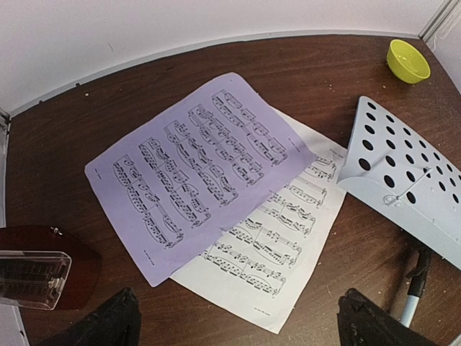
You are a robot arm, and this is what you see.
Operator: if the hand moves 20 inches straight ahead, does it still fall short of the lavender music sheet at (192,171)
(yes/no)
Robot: no
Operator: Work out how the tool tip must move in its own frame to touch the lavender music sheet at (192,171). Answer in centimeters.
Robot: 6.6 to the left, 4.1 down, 25.0 forward
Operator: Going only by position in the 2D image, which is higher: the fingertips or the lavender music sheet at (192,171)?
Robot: the lavender music sheet at (192,171)
